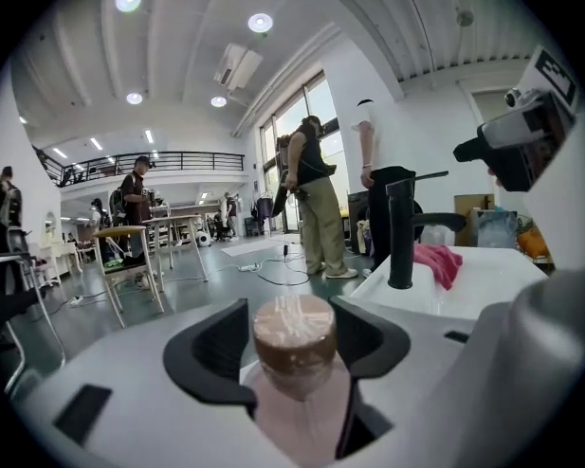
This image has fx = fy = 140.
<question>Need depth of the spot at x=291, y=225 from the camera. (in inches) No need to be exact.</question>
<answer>~197 inches</answer>
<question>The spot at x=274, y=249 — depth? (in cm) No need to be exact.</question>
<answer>~277 centimetres</answer>
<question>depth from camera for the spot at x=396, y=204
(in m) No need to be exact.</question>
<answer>~0.20 metres</answer>
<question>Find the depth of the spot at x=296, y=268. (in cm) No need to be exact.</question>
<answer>~168 centimetres</answer>
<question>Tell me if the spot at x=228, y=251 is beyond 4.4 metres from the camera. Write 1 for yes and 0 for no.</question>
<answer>0</answer>
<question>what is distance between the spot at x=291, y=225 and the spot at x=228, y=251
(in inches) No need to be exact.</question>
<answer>~99 inches</answer>
